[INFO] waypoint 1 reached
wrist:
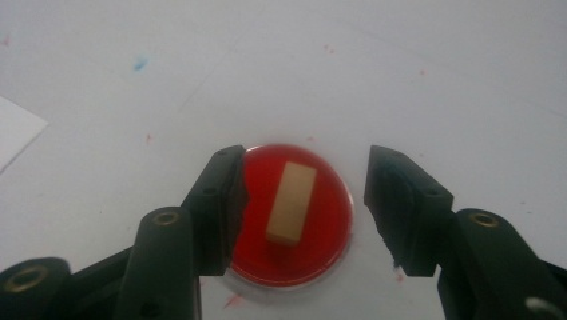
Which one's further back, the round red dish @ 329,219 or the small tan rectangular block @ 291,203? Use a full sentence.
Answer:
Of the round red dish @ 329,219 and the small tan rectangular block @ 291,203, the camera is farther from the round red dish.
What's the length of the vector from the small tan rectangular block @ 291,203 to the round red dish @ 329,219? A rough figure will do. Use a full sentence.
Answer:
The segment joining the small tan rectangular block @ 291,203 and the round red dish @ 329,219 has a length of 0.03 m.
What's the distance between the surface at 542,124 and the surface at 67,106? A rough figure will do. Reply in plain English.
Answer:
Straight-line distance, the surface at 542,124 to the surface at 67,106: 0.33 m.
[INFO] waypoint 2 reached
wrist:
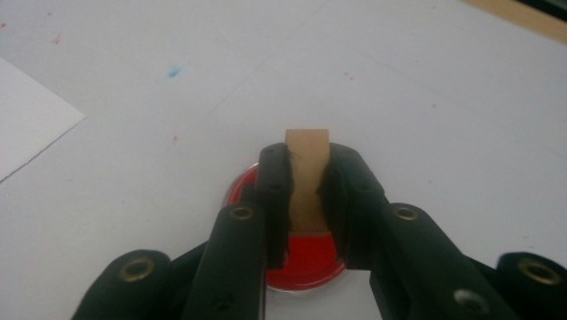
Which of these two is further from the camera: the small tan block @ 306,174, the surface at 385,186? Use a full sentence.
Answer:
In this photo, of the small tan block @ 306,174 and the surface at 385,186, the more distant one is the surface at 385,186.
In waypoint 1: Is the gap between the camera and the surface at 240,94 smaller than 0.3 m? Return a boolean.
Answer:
true
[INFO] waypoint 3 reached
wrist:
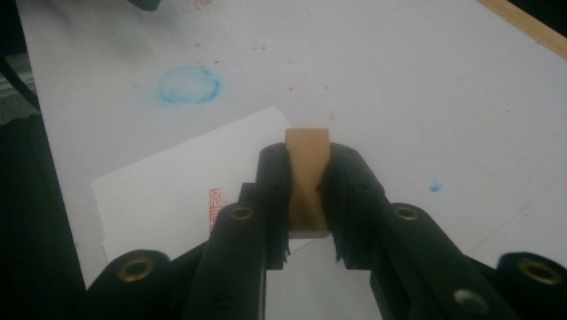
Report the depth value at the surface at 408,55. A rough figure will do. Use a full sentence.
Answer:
Relative to the camera, the surface at 408,55 sits at a depth of 0.30 m.
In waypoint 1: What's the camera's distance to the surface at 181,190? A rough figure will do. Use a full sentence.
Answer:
In camera coordinates, the surface at 181,190 has a depth of 0.17 m.
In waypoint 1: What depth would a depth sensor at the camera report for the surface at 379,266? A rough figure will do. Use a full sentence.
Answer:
The range from the camera to the surface at 379,266 is 0.16 m.
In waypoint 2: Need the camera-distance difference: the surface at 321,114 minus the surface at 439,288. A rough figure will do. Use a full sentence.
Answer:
The additional distance from the camera to the surface at 321,114, beyond the surface at 439,288, is 0.17 m.
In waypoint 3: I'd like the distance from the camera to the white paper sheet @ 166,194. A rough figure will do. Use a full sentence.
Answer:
The white paper sheet @ 166,194 lies at roughly 0.19 m from the camera.
